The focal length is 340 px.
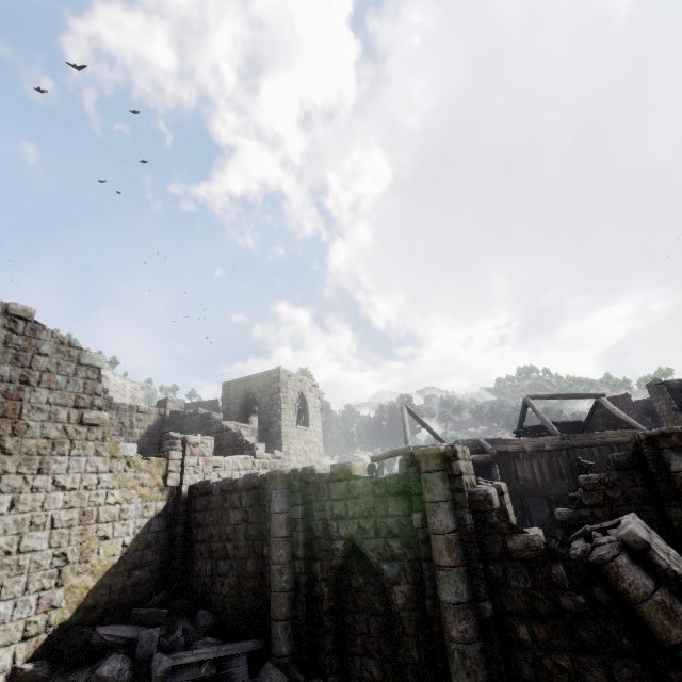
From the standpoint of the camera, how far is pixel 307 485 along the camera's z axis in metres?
10.0

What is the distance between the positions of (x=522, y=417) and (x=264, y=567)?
23.8m

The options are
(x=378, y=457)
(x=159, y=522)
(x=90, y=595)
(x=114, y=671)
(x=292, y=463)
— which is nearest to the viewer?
(x=114, y=671)

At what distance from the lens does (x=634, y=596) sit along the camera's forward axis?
5.67m

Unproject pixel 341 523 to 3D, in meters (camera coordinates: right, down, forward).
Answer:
(0.01, 4.89, 9.13)

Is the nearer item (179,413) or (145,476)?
(145,476)

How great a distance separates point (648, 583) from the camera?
223 inches

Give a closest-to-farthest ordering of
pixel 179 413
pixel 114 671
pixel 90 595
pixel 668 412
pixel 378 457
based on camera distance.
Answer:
pixel 114 671 < pixel 90 595 < pixel 378 457 < pixel 179 413 < pixel 668 412

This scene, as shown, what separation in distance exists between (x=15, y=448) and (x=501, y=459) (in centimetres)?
2218

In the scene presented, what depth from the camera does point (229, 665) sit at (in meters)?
8.25

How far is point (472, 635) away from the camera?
659cm

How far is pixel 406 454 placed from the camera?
336 inches

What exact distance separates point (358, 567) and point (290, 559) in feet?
6.15

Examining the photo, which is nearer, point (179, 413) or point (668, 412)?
point (179, 413)

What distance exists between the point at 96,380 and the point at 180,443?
12.2 feet

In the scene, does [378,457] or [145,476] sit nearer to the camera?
[145,476]

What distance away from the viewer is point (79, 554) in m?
9.59

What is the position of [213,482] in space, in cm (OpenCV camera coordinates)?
(-448, 497, 1200)

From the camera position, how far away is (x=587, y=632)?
6152mm

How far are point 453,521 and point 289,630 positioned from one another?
16.9 feet

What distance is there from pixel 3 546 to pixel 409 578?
9959 mm

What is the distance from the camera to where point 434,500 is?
7.62 meters

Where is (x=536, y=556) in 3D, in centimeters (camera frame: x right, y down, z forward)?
(389, 430, 679)
